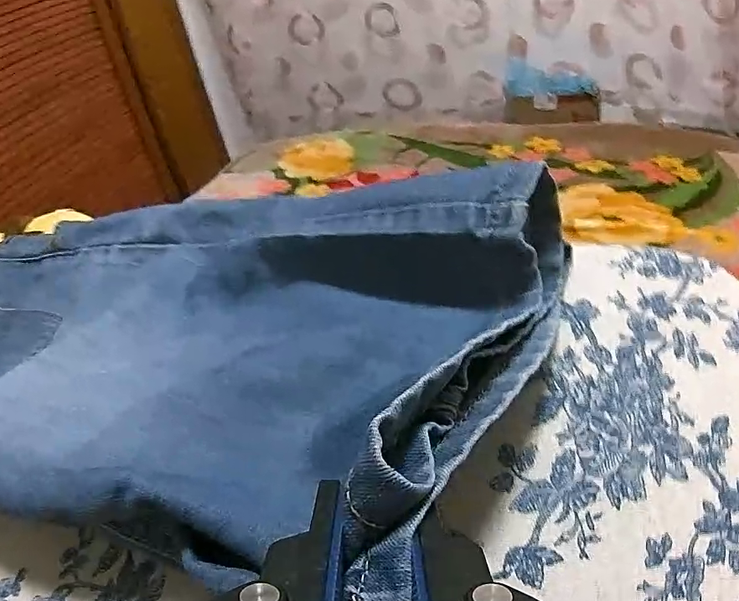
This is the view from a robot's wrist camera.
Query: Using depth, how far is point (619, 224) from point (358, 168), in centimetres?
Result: Best guess: 60.7 cm.
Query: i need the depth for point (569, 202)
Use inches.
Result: Roughly 34.6 in.
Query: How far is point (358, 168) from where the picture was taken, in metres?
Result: Roughly 1.176 m from the viewpoint.
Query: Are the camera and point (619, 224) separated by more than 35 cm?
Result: Yes
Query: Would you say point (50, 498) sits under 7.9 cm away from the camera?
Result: No
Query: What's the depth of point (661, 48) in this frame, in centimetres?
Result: Roughly 144.2 cm.
